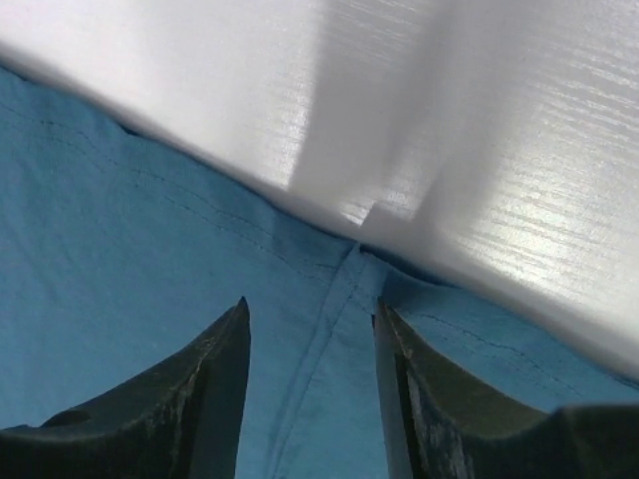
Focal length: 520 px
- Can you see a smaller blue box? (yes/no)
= no
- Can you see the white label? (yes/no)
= no
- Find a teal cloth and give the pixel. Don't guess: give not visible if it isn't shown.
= (64, 260)
